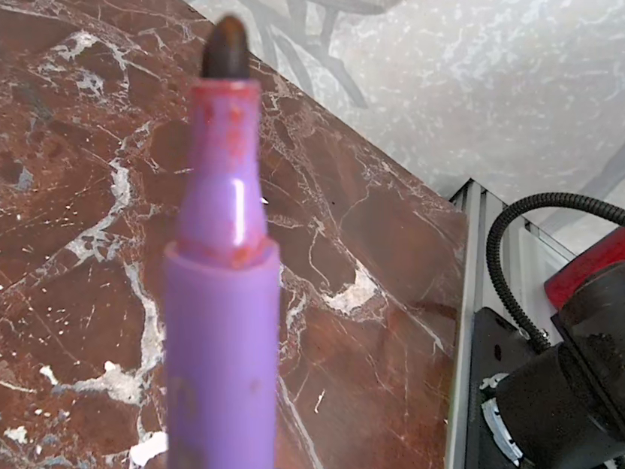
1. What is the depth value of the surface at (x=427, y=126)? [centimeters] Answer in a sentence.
The camera sees the surface at (x=427, y=126) at a depth of 62.0cm.
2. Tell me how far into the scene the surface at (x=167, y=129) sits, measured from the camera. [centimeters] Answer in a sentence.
From the lens, the surface at (x=167, y=129) is about 37.9cm away.
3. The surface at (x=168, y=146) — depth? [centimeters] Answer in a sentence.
The surface at (x=168, y=146) lies at roughly 36.8cm from the camera.
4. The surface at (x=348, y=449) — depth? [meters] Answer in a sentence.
The distance from the camera to the surface at (x=348, y=449) is 0.295m.
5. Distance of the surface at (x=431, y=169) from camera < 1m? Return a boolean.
True
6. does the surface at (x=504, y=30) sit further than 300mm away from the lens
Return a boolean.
True
